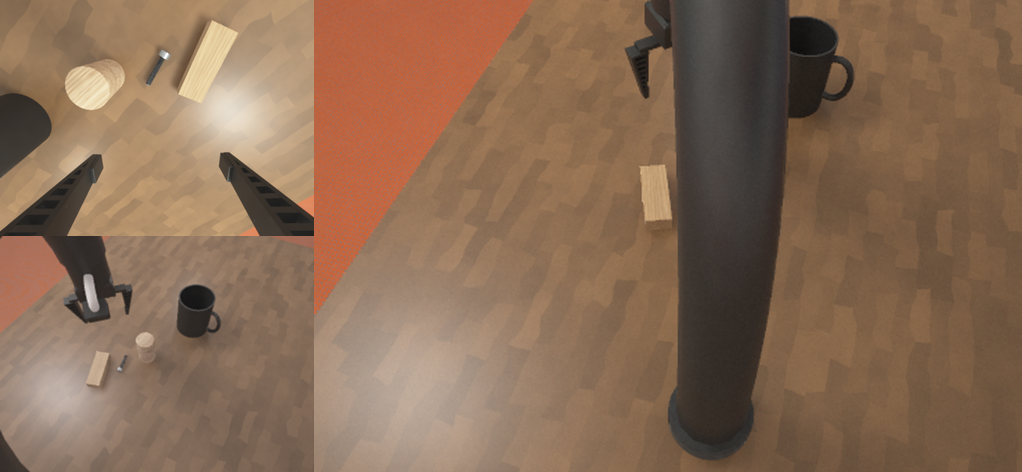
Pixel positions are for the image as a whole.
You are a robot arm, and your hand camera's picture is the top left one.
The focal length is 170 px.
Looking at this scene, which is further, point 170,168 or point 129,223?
point 129,223

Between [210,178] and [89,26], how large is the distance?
12.09 inches

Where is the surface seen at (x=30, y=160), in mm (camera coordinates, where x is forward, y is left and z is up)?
(302, 226, -77)

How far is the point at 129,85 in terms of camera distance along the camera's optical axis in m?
0.243

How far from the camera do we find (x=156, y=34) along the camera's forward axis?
0.706 feet

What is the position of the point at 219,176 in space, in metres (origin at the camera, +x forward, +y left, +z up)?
(0.307, -0.114, -0.106)

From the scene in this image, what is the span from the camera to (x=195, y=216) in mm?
351

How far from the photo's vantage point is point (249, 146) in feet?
0.918

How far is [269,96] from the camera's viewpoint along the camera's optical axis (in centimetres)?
24.5

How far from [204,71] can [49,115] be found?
0.243 m

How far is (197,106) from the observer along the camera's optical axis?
0.253 meters

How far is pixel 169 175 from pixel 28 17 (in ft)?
1.018

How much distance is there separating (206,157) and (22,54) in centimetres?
31.6

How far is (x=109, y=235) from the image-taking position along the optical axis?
383 millimetres

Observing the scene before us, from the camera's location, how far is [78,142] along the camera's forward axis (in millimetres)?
284

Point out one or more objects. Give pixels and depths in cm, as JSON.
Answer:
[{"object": "block", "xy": [206, 60], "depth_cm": 20.7}, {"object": "bolt", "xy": [158, 65], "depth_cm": 22.1}, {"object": "cylinder", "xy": [94, 83], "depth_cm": 16.3}]

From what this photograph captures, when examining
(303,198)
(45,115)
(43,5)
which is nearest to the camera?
(43,5)

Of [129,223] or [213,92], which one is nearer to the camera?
[213,92]
